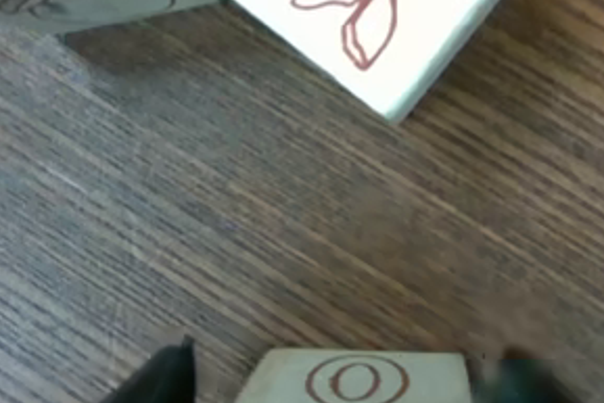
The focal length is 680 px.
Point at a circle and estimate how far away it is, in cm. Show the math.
Location: (358, 383)
Edges: (306, 382), (408, 382)
Size in the image = 408 - 306 = 102 px
Real size ≈ 1.4 cm
Distance from the camera = focal length * real size / size in the image = 680 * 1.4 / 102 = 9.3 cm
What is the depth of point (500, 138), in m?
0.105
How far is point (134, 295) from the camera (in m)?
0.111
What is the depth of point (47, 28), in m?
0.105
